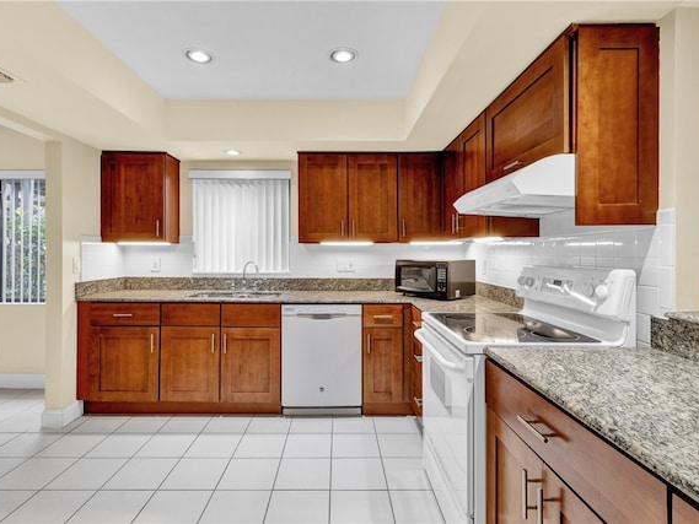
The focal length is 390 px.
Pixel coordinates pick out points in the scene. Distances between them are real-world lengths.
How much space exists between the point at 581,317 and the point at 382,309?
1.50 meters

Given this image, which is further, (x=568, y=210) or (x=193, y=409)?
(x=193, y=409)

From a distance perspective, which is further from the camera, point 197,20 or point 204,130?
point 204,130

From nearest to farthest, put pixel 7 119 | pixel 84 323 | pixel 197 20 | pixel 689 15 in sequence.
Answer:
pixel 689 15 → pixel 197 20 → pixel 7 119 → pixel 84 323

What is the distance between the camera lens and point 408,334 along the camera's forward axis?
305cm

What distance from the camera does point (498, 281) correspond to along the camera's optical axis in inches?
118

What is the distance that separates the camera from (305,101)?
3.02 meters

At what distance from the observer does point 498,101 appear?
2.17 meters

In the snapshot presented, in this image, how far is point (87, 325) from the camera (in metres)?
3.00

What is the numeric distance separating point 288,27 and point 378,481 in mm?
2478

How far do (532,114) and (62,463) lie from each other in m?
3.20

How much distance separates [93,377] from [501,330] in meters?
2.99

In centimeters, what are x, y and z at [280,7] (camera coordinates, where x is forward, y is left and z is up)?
(189, 33, 123)

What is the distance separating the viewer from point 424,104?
2.36m

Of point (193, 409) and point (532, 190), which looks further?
point (193, 409)

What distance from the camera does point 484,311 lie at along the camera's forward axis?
2476mm

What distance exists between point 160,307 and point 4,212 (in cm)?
199

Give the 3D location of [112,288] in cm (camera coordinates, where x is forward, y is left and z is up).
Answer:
(345, 211, -24)

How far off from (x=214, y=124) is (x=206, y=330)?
1.59 metres

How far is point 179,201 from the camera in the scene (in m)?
3.67

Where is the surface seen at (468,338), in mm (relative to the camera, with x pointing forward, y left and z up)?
(1649, -492, -315)

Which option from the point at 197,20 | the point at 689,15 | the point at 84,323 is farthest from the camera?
the point at 84,323

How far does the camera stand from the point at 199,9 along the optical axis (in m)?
1.89
